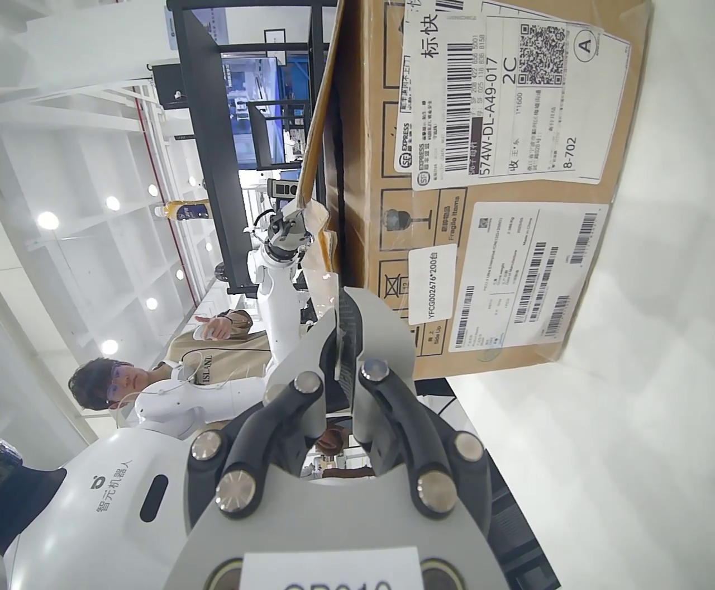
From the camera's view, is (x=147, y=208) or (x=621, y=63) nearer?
(x=621, y=63)

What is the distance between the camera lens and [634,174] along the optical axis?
0.468ft

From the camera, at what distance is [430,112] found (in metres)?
0.125

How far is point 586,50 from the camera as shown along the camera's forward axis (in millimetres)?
118

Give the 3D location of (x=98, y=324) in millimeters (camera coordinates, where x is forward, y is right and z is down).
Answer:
(3957, -3847, 421)

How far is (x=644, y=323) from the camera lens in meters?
0.145

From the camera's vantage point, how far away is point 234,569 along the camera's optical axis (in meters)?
0.047

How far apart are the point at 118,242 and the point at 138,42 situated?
112.59 inches

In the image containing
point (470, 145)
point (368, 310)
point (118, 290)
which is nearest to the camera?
point (368, 310)

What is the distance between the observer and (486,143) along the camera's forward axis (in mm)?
134

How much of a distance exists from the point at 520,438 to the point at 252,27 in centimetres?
448.8

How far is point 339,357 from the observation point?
0.116 metres

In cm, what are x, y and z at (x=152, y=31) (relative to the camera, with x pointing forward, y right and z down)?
(288.6, -241.9, -323.2)

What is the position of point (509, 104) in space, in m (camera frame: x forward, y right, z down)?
(0.127, 0.079, -0.096)

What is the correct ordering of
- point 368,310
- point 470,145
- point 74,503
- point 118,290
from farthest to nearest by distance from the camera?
point 118,290 → point 74,503 → point 470,145 → point 368,310

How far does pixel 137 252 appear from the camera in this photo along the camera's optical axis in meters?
4.529

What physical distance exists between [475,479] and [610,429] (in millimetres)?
182

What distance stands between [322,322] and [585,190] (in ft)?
0.567

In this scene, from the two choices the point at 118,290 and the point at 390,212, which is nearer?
the point at 390,212

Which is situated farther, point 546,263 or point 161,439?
point 161,439

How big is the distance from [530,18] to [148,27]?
4.881 meters

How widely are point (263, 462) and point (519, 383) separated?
0.267 m

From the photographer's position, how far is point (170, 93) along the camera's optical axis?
3.146 m
